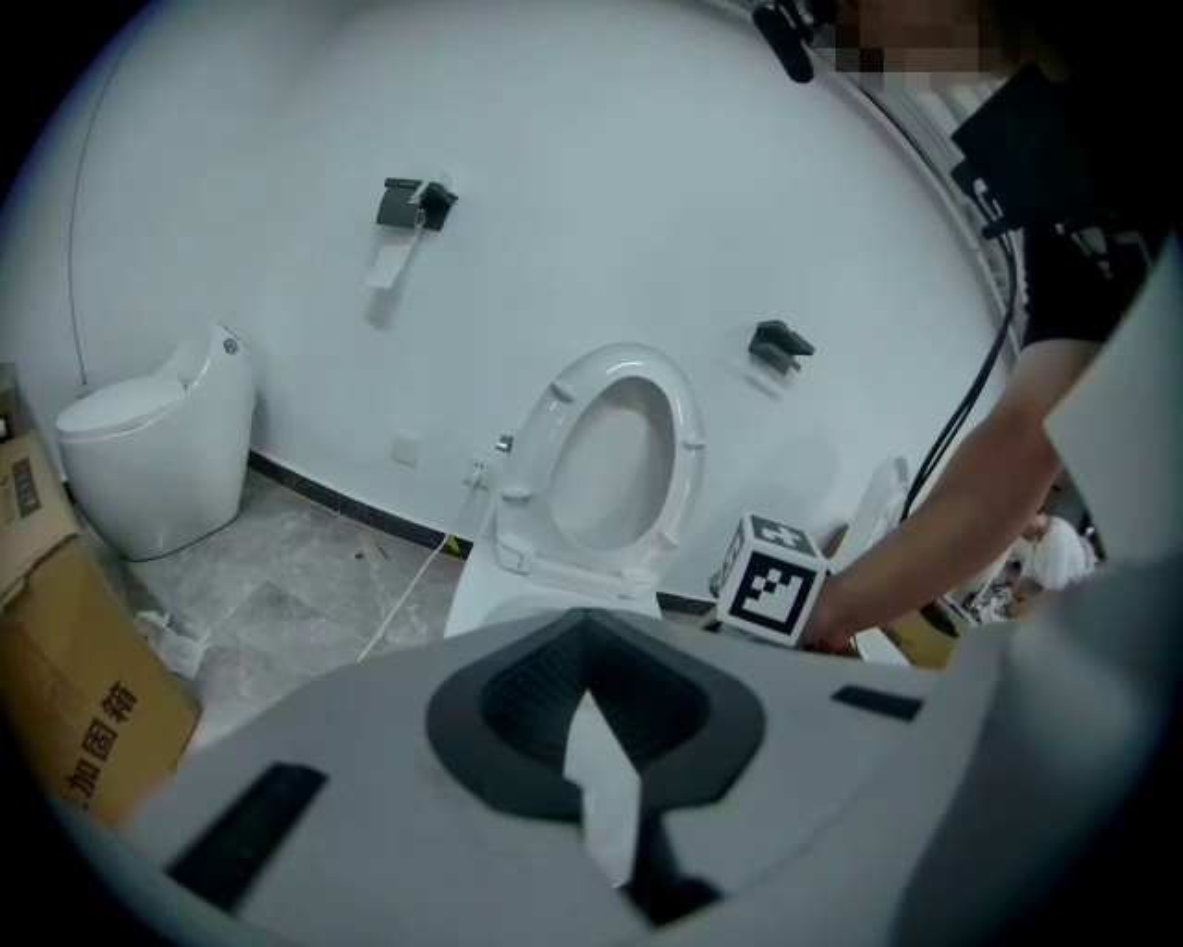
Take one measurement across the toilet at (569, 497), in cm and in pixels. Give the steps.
Real size ≈ 35.7 cm
Edges: (499, 474), (685, 536)
Size in the image = √((685 - 499)² + (536 - 474)²) = 196 px
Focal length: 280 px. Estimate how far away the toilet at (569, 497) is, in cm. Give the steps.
Depth = focal length × real size / size in the image = 280 × 35.7 / 196 = 51.0 cm
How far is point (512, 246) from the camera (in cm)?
62.2
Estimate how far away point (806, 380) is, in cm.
80.5
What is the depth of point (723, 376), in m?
0.787
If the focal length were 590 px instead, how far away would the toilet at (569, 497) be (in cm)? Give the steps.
Depth = focal length × real size / size in the image = 590 × 35.7 / 196 = 107.5 cm
